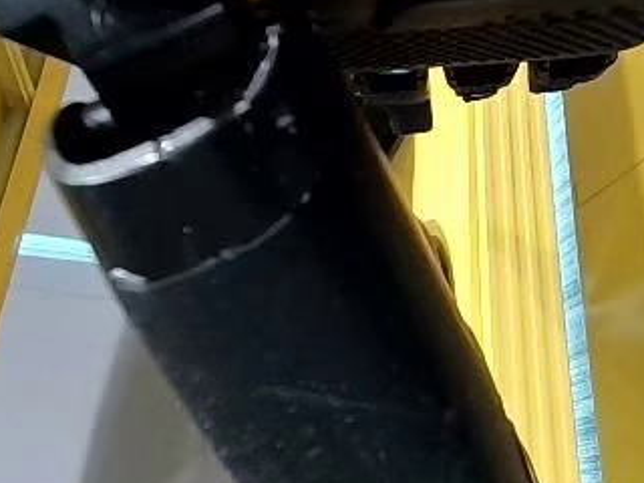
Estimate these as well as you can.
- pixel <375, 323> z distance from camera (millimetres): 67
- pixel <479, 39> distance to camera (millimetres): 71
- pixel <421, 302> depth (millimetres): 69
